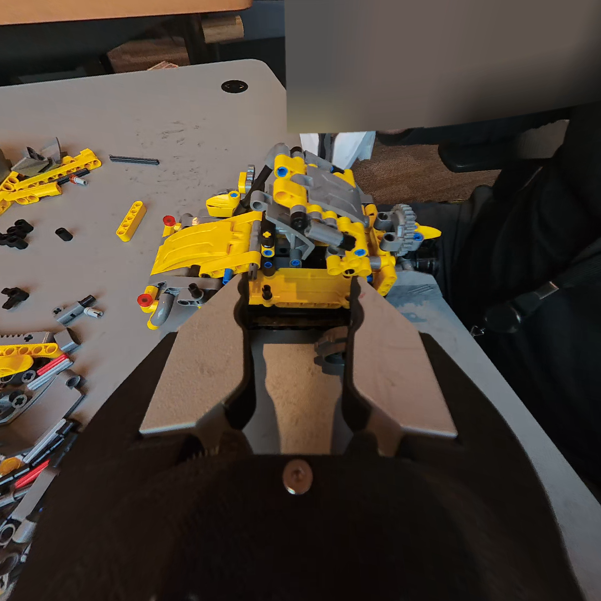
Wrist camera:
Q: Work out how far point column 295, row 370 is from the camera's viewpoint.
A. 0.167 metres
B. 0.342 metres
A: A
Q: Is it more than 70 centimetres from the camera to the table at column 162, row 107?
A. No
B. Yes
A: A
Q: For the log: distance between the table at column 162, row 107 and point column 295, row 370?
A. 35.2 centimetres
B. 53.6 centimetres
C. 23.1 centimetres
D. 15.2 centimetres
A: A
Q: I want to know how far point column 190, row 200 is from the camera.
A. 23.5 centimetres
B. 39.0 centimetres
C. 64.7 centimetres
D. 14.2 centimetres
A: A
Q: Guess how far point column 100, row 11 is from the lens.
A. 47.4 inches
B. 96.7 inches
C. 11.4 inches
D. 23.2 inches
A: C
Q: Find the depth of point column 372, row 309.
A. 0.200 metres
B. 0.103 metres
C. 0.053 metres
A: B
